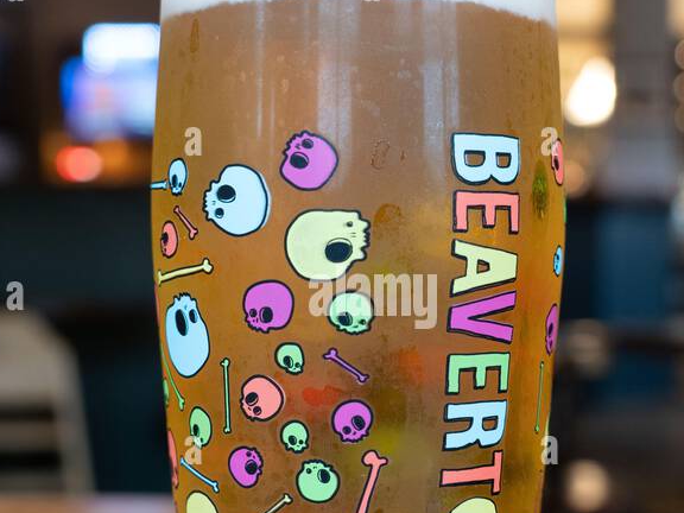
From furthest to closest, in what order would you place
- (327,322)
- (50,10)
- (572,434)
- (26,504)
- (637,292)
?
(50,10), (637,292), (572,434), (26,504), (327,322)

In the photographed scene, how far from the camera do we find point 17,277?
4462 mm

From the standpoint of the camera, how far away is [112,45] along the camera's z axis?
10.9 metres

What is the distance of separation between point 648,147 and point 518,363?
1177 centimetres

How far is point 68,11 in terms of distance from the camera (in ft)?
36.7

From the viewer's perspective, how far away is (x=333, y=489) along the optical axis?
402 mm

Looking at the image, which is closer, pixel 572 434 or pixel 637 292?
pixel 572 434

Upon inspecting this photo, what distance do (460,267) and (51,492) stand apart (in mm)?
3850

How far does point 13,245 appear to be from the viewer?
447 centimetres

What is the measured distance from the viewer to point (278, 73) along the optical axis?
41 centimetres

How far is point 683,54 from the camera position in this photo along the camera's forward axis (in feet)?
39.4

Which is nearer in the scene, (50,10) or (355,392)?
(355,392)

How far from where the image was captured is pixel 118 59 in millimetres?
10574

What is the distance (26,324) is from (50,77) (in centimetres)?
739

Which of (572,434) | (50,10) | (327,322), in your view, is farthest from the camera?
(50,10)

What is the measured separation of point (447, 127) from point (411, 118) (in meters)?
0.01

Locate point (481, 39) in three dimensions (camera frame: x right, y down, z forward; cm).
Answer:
(5, -8, 42)

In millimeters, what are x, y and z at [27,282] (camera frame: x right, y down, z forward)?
(-1155, 97, 4452)

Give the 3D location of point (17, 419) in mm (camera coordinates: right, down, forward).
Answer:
(-1089, 549, 4022)

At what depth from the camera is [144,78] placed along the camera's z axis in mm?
9854

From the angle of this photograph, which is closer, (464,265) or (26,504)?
(464,265)

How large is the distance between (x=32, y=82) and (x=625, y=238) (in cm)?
756

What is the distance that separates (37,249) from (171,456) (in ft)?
13.6
